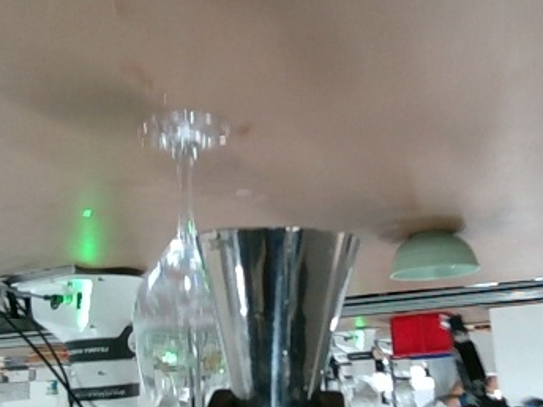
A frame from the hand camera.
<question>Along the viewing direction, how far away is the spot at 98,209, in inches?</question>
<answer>26.9in</answer>
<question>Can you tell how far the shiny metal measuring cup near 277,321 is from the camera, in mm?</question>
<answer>139mm</answer>
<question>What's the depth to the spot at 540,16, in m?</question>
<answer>0.339m</answer>
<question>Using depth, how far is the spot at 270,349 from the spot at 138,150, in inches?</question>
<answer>15.8in</answer>
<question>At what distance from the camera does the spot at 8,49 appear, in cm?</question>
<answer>35.6cm</answer>
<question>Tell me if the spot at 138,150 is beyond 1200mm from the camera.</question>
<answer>nope</answer>
